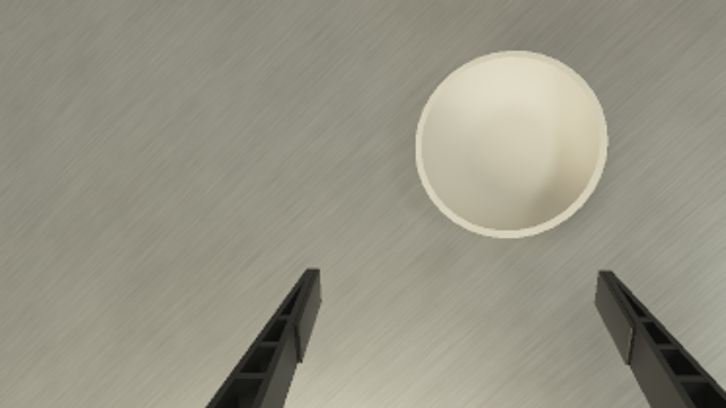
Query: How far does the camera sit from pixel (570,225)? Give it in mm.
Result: Measured from the camera, pixel (570,225) is 225 mm away.
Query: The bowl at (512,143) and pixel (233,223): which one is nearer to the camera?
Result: Looking at the bowl at (512,143) and pixel (233,223), the camera sits closer to the bowl at (512,143).
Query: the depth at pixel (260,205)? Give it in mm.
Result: Measured from the camera, pixel (260,205) is 295 mm away.
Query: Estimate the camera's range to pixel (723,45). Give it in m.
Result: Relative to the camera, pixel (723,45) sits at a depth of 0.206 m.
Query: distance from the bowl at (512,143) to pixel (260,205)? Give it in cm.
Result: The distance separating the bowl at (512,143) and pixel (260,205) is roughly 14.1 cm.
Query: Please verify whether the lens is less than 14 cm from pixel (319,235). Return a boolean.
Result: False
